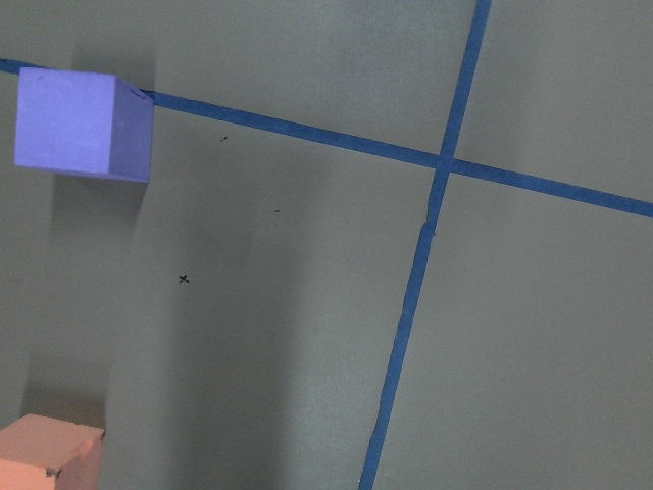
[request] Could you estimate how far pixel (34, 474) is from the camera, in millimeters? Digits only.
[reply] 289
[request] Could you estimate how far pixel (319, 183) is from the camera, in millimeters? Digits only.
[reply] 341
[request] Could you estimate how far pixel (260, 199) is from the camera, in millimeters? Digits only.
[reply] 343
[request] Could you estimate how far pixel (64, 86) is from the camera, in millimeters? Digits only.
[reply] 283
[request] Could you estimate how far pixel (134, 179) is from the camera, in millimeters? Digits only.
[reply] 328
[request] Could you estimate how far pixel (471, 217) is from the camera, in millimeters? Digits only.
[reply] 340
